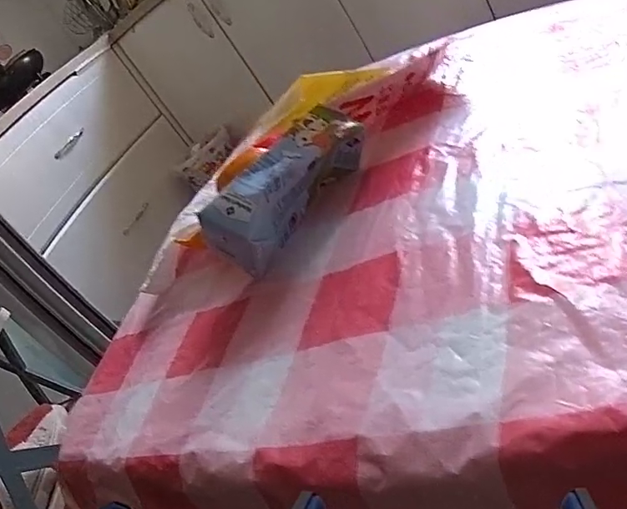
- How far is point (22, 257) from where the picture was taken, in cm?
- The depth is 65.4 cm.
- How far is point (417, 296) from where the picture was taken, in cm?
- The depth is 23.5 cm.
- How far is point (118, 102) from where the picture was taken, in cm?
- The depth is 156.5 cm.
- How far is point (110, 397) from where the picture was taken, in cm?
- The depth is 34.9 cm.
- How far is point (219, 244) from where the picture was taken, in cm?
- The depth is 32.2 cm.
